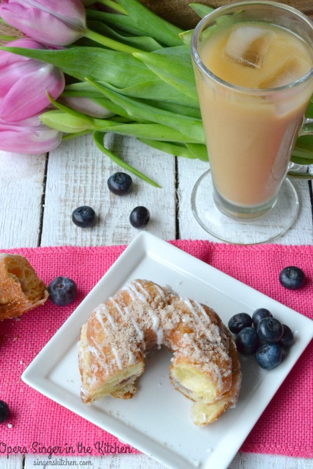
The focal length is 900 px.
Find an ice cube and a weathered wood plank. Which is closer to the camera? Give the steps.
Ice cube: at (248, 45), depth ≈ 49.8 cm
Weathered wood plank: at (94, 191), depth ≈ 60.1 cm
Compare the depths: 49.8 < 60.1
Answer: ice cube
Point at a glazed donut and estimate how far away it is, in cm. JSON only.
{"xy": [153, 329], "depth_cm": 49.8}
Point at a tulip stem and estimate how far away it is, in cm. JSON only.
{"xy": [110, 42], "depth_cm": 58.3}
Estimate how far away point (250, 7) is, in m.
0.506
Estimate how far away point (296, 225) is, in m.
0.586
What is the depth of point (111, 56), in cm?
58.0
